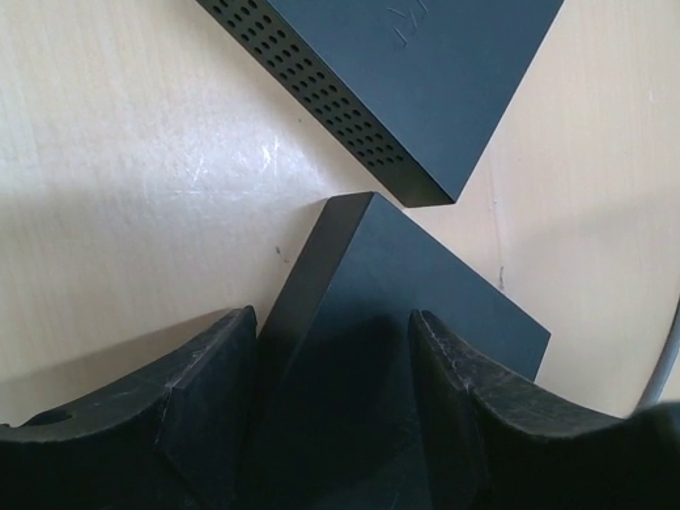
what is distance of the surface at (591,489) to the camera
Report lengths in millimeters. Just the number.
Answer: 42
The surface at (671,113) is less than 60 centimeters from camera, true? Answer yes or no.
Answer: Yes
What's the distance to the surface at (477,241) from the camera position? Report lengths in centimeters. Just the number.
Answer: 20.4
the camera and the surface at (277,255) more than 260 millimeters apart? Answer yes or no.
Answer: No
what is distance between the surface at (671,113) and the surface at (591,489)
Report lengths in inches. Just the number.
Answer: 12.5
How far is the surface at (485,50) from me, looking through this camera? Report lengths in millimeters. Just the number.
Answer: 168
